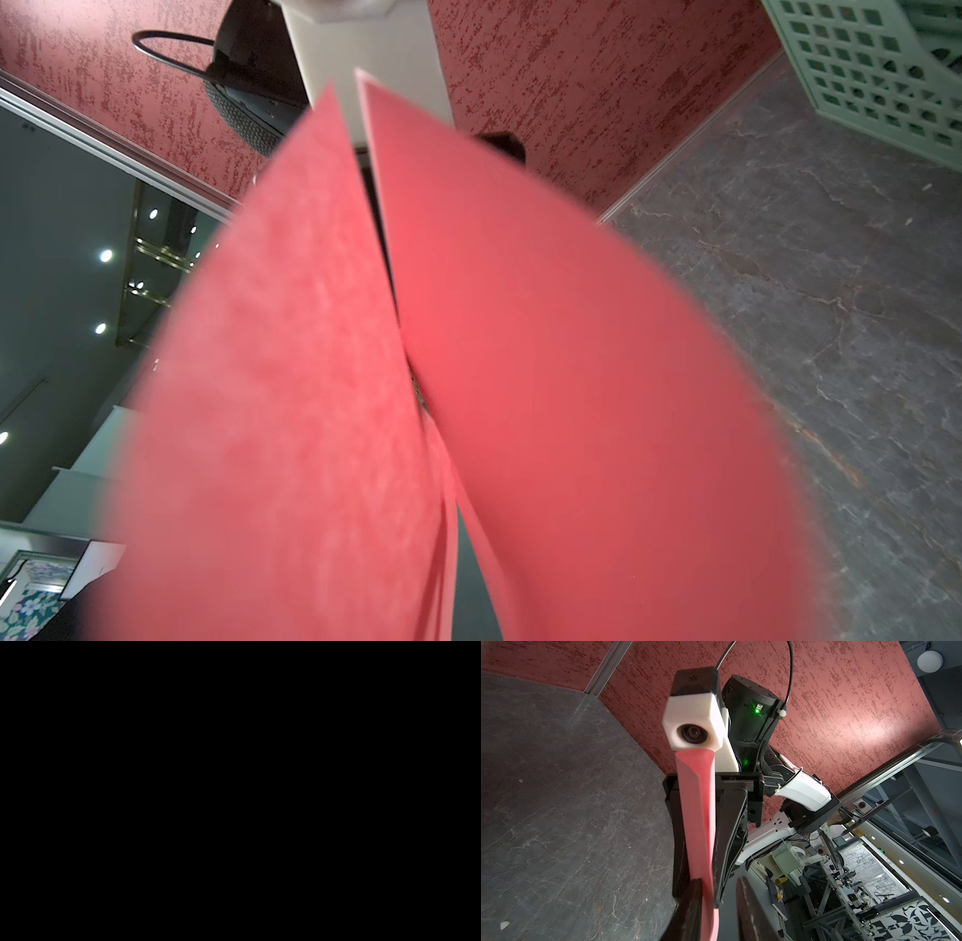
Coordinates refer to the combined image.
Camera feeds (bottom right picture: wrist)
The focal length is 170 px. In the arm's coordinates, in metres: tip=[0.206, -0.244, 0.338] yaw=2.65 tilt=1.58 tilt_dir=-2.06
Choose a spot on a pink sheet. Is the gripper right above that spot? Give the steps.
Pink sheet: at (697, 809)
Spot straight below the gripper: (712, 889)
Gap right in the picture ≈ -0.035 m
Gap up in the picture ≈ 0.016 m
Picture right, in the arm's axes = (cos(yaw), sin(yaw)) = (cos(2.65), sin(2.65)) = (-0.882, 0.472)
Picture up, in the arm's axes = (-sin(yaw), cos(yaw)) = (-0.472, -0.882)
Move = gap right × picture right + gap up × picture up = -0.035 × (-0.882, 0.472) + 0.016 × (-0.472, -0.882) = (0.023, -0.031) m
Goal = tip + move = (0.206, -0.244) + (0.023, -0.031) = (0.229, -0.275) m
Length of the move = √(0.023² + (-0.031)²) = 0.039 m
Lined up (within 0.02 m)? 0.039 ≥ 0.02, so no
